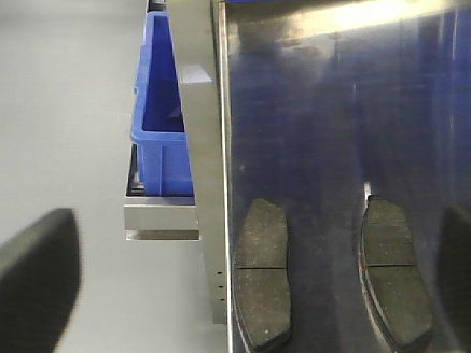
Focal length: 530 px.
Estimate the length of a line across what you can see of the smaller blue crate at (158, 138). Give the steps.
Physical span ~ 28.8 cm
Opposite edges: (144, 39), (167, 195)
Span in pixels = sqrt((167 - 144)**2 + (195 - 39)**2) = 158 px
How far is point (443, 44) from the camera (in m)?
0.515
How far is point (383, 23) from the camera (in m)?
0.542
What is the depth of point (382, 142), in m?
0.418
